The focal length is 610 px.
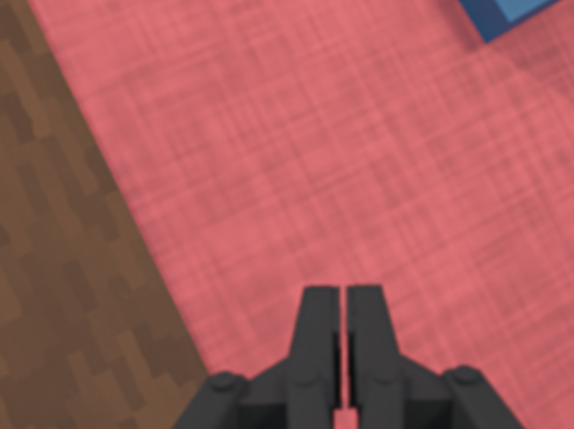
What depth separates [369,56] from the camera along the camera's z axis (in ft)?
0.825

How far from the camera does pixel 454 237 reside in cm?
24.6

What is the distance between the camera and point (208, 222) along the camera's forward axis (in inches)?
9.37

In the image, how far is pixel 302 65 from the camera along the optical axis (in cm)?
24.8

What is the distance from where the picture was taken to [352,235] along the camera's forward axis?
0.795 ft

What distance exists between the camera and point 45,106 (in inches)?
40.30

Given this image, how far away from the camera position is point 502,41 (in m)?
0.258
